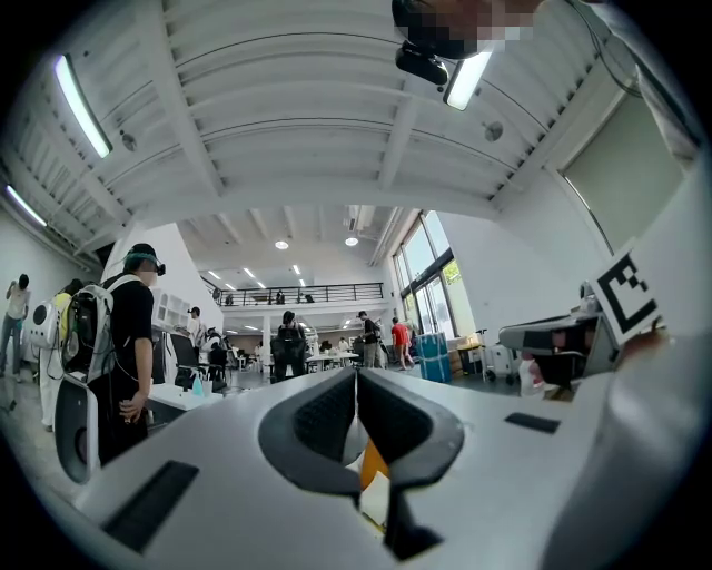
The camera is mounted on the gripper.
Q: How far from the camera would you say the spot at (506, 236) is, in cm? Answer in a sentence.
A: In camera coordinates, the spot at (506, 236) has a depth of 211.9 cm.
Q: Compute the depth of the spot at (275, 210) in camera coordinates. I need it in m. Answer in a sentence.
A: The camera is separated from the spot at (275, 210) by 5.386 m.
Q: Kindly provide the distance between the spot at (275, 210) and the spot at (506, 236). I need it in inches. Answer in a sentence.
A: The actual distance between the spot at (275, 210) and the spot at (506, 236) is close to 255.3 in.
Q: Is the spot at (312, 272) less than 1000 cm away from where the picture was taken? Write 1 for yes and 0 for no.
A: 1
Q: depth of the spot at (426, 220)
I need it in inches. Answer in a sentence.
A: The estimated depth of the spot at (426, 220) from the camera is 191.1 in.
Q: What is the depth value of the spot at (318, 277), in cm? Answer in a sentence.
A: The distance from the camera to the spot at (318, 277) is 692.6 cm.
